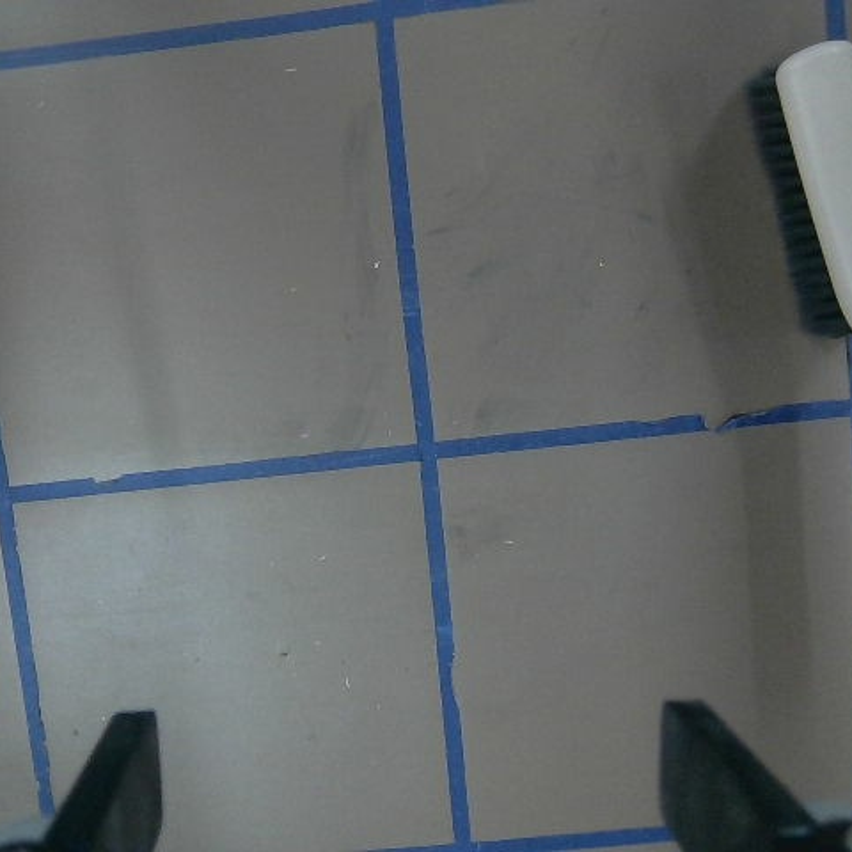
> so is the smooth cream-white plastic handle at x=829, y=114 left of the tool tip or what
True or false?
False.
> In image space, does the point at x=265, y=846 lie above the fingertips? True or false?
False.
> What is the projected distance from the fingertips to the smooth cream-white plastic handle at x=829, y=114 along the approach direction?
Around 25.2 cm.
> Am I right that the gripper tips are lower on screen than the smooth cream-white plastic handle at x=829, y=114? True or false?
True.
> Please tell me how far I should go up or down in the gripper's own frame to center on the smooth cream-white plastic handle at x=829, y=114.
Up by 18.3 cm.
